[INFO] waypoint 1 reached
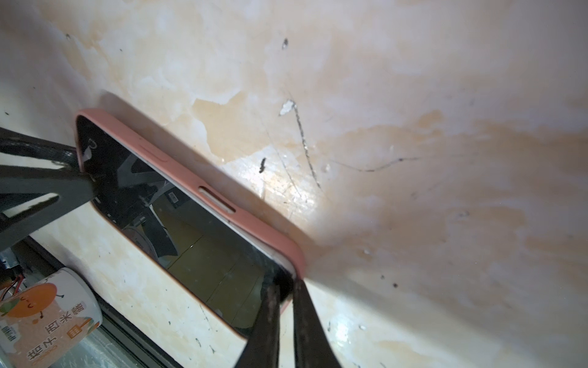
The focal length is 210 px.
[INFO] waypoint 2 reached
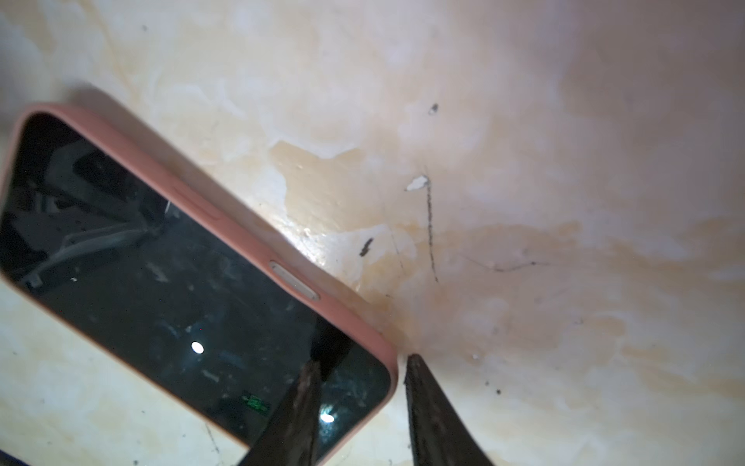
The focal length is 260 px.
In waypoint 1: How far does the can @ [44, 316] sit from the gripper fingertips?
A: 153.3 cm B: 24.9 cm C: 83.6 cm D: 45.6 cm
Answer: B
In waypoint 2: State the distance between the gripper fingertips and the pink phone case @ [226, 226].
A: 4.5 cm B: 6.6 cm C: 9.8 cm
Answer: B
